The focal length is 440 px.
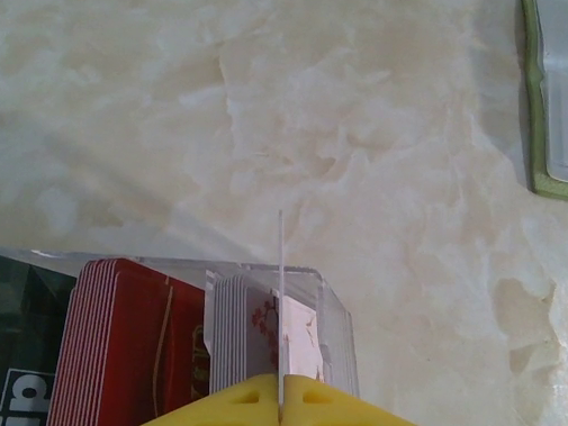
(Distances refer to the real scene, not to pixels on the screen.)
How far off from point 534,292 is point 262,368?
0.13 m

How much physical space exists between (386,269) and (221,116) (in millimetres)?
111

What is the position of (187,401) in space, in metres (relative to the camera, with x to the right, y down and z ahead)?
(-0.026, 0.052, 0.117)

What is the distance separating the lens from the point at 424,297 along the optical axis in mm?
183

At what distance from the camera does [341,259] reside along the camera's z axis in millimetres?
189

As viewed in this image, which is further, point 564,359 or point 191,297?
point 564,359

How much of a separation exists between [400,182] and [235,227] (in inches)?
3.19

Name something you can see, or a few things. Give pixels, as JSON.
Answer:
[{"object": "thin white card", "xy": [281, 291]}]

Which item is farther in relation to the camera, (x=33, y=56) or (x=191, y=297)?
(x=33, y=56)

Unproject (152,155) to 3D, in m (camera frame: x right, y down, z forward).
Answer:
(-0.063, -0.027, 0.211)

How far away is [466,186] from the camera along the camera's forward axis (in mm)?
212

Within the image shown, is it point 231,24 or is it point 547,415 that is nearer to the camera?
point 547,415

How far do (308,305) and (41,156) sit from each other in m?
0.16

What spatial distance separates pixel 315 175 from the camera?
8.28 inches

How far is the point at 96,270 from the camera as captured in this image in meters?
0.12

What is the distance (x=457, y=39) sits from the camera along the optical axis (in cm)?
26.5

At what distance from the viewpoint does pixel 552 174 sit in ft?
0.69

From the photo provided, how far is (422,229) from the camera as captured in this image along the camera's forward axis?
199 millimetres
